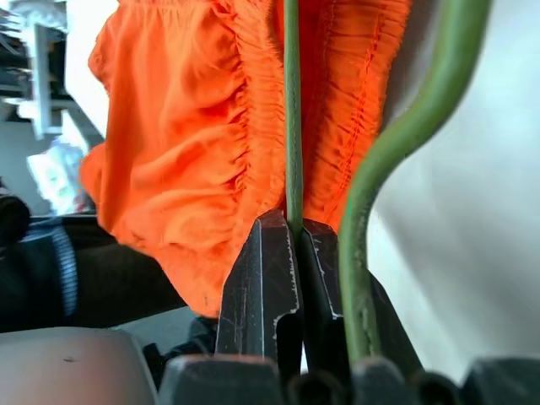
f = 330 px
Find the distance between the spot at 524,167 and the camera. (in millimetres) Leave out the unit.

89

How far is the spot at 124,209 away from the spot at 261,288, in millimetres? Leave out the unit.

281

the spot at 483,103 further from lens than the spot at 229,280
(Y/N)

Y.

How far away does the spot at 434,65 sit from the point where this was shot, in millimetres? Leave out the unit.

52

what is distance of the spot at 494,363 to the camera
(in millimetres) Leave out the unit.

49

